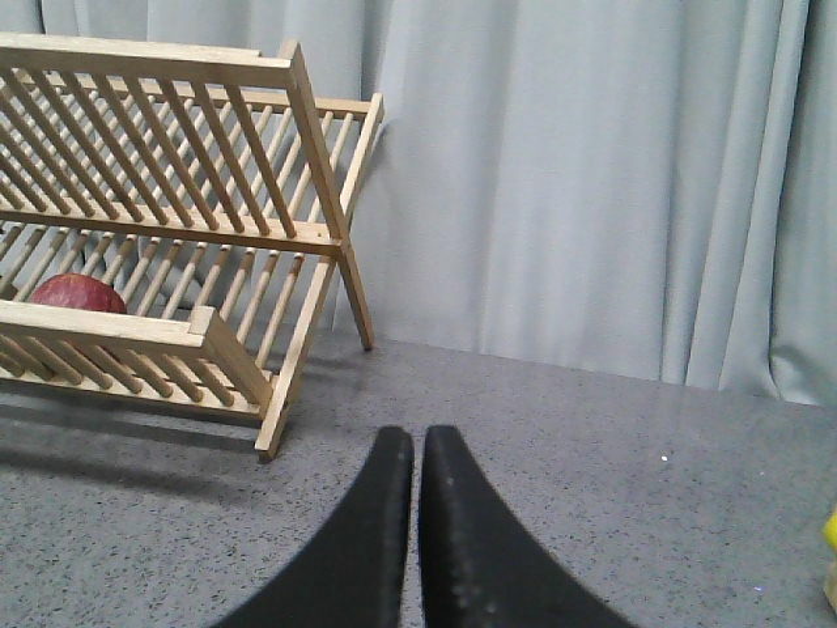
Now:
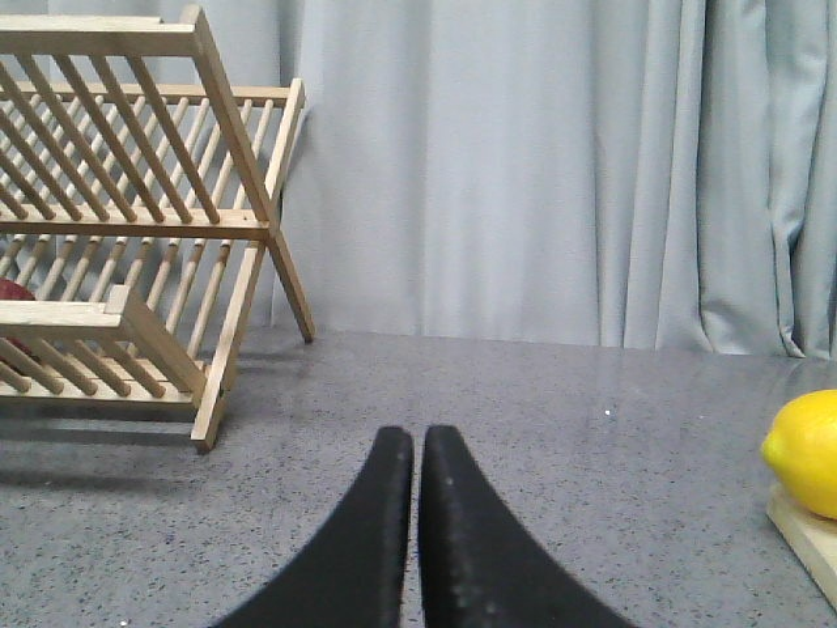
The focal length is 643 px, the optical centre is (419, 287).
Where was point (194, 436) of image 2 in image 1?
[258, 446]
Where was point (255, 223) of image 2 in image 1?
[328, 239]
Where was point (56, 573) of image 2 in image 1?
[129, 575]
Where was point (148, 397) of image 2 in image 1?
[219, 404]
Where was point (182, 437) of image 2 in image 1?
[246, 443]
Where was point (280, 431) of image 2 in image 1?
[337, 445]
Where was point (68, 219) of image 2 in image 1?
[155, 222]
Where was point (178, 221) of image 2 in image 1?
[256, 232]
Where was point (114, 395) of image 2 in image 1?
[187, 400]
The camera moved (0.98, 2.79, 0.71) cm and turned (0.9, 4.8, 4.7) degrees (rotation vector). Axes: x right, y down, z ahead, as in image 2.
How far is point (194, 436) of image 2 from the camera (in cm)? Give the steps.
In image 1: (258, 446)
Lens distortion: small
Corrected for the turn = (258, 446) rotated by (-0.9, -4.8, -4.7) degrees = (213, 476)
Disparity in y = 476 - 436 = 40 px
Pixels from centre = 476 - 287 = 189 px
Depth = (focal length * move down - pixels from centre * move ahead) / disparity = (643 * 2.79 - 189 * 0.71) / 40 = (1793.97 - 134.19) / 40 = 1659.78 / 40 = 41.5 cm
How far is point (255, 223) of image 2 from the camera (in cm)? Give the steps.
In image 1: (328, 239)
Lens distortion: small
Corrected for the turn = (328, 239) rotated by (-0.9, -4.8, -4.7) degrees = (269, 258)
Disparity in y = 258 - 223 = 35 px
Pixels from centre = 258 - 287 = -29 px
Depth = (focal length * move down - pixels from centre * move ahead) / disparity = (643 * 2.79 - (-29) * 0.71) / 35 = (1793.97 - (-20.59)) / 35 = 1814.56 / 35 = 51.8 cm
